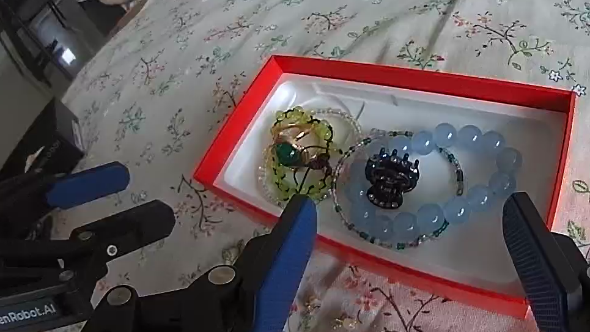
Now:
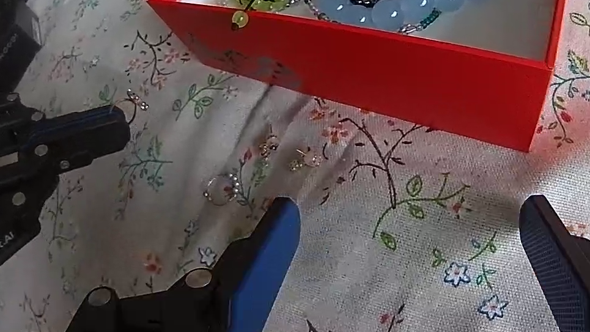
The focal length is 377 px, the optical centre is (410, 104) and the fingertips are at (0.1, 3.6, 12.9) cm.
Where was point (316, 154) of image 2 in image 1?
[352, 319]
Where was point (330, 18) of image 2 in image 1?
[358, 229]
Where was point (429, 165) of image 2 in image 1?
out of view
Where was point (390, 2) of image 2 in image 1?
[408, 216]
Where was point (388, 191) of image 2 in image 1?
out of view
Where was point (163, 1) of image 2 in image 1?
[207, 181]
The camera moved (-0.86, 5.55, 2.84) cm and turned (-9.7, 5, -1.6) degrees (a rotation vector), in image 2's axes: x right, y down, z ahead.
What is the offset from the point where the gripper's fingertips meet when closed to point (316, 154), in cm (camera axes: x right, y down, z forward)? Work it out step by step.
Same point in image 1: (352, 319)
Lens distortion: too large to triangulate
Estimated depth: about 14.8 cm
Right of the camera = (x - centre x) * depth / focal length = (316 - 410) * 14.8 / 377 = -3.7 cm
Down from the camera = (y - centre y) * depth / focal length = (154 - 104) * 14.8 / 377 = 2.0 cm
From the fingertips = (right, down, depth) - fingertips = (-3.7, 2.0, 14.8) - (0.1, 3.6, 12.9) = (-3.8, -1.6, 1.9) cm
If I closed now, would that point be between the fingertips? no
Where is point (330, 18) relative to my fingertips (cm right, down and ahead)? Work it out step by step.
Same point in image 1: (358, 229)
Lens distortion: small
Corrected for the turn = (358, 229) rotated by (9.7, -5, 1.6) degrees = (324, 161)
Disparity in y = 161 - 18 = 143 px
Pixels from centre = 161 - 104 = 57 px
Depth = (focal length * move down - pixels from centre * move ahead) / disparity = (377 * 5.55 - 57 * 2.84) / 143 = (2092.35 - 161.88) / 143 = 1930.47 / 143 = 13.5 cm
Right of the camera: about -3.0 cm
Down from the camera: about -3.2 cm
From the fingertips = (right, down, depth) - fingertips = (-3.0, -3.2, 13.5) - (0.1, 3.6, 12.9) = (-3.1, -6.8, 0.6) cm
If I closed now, would that point be between the fingertips? no
